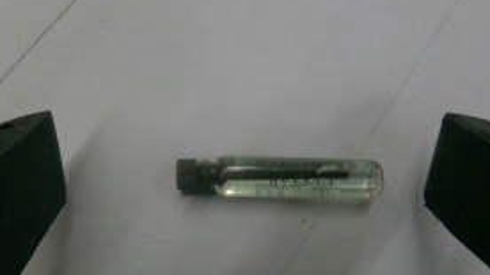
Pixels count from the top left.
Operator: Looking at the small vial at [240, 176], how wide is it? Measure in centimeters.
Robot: 1.0 cm or so.
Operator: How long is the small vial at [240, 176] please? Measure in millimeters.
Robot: 53 mm.
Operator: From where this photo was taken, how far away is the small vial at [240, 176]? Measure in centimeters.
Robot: Roughly 9.8 cm.
